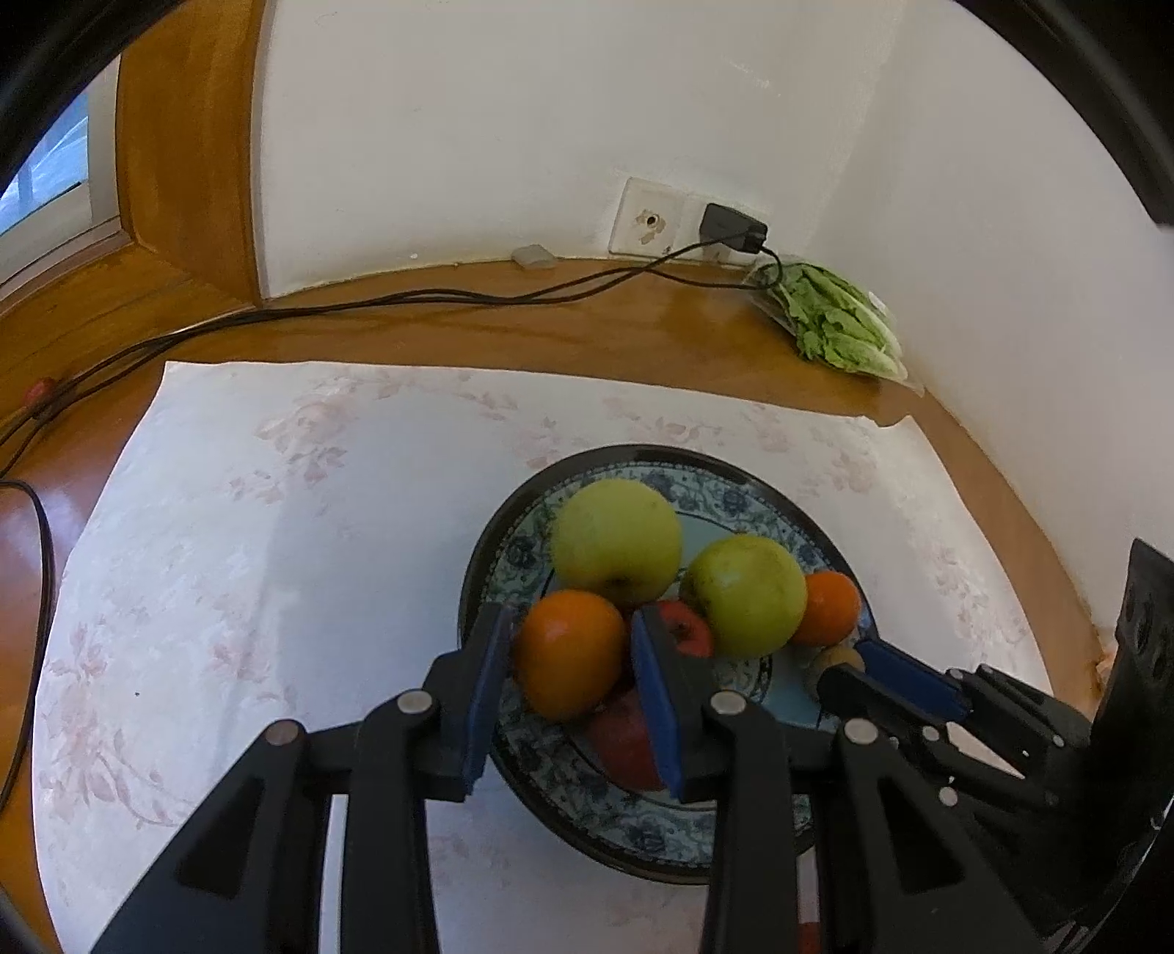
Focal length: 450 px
[INFO] the orange at [572, 637] grip opening: 30 millimeters.
[INFO] the white floral cloth/the plate closer to camera: The plate.
[INFO] the red fruit at [617, 730] depth: 112 millimeters.
